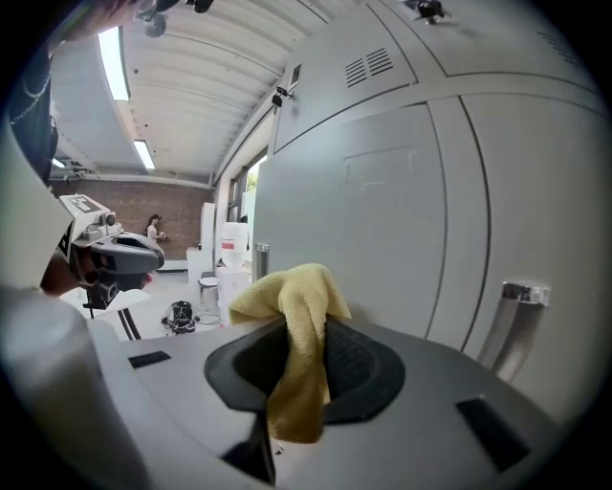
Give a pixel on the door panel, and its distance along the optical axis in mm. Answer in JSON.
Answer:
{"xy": [383, 202], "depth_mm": 109}

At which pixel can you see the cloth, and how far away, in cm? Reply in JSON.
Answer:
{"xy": [287, 292], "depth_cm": 9.8}

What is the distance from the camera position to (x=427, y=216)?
85 millimetres

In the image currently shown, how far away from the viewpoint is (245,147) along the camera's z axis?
197.7 centimetres

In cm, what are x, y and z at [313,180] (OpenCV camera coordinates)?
(0.7, -7.6, 16.6)

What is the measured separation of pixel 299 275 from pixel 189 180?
16.322ft

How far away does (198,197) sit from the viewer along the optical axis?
3.690 m

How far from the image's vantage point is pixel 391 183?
0.341 ft

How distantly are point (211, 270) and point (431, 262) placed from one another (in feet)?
13.342

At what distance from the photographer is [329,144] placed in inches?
5.93

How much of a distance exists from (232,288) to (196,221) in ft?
12.118

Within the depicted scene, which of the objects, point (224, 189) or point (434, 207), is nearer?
point (434, 207)

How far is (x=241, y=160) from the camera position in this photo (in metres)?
2.398

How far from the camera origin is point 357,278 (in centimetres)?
12.5

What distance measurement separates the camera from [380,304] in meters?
0.109

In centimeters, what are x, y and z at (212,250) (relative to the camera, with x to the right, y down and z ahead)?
(-236.7, 17.5, 324.9)

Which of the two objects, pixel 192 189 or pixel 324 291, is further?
pixel 192 189

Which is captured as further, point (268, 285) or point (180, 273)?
point (180, 273)

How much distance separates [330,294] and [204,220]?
389.8cm
